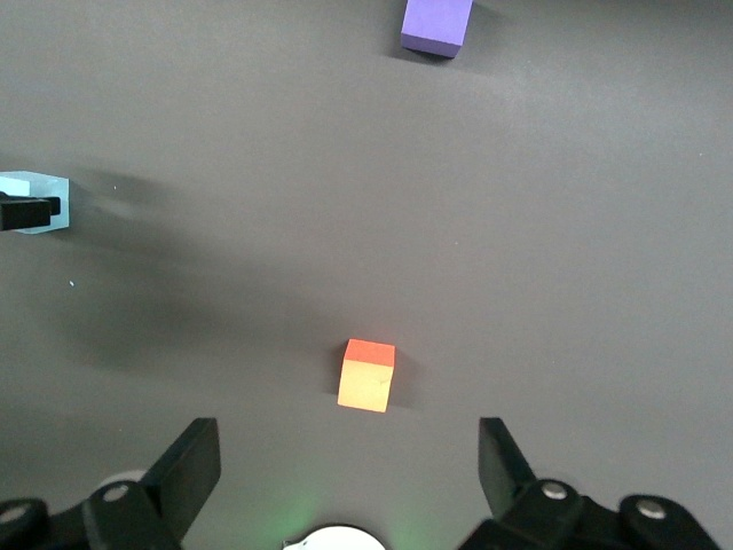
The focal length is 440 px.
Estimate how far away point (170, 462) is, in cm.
12.3
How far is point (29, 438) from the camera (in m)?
0.653
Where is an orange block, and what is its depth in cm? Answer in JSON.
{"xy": [368, 369], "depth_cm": 52.2}
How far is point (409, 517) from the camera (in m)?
0.643
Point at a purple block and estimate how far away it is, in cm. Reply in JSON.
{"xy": [433, 28], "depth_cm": 42.4}
